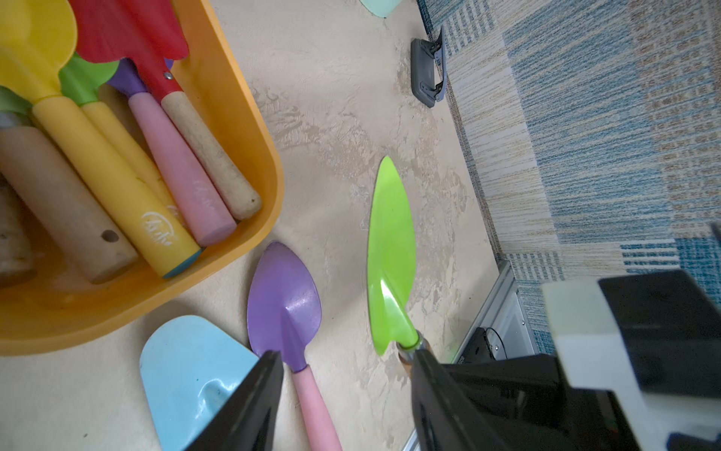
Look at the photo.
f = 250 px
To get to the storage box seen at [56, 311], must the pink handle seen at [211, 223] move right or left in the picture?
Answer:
left
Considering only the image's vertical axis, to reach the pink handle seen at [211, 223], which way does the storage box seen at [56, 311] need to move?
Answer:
up
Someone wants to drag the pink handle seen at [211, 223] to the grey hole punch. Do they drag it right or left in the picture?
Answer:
right
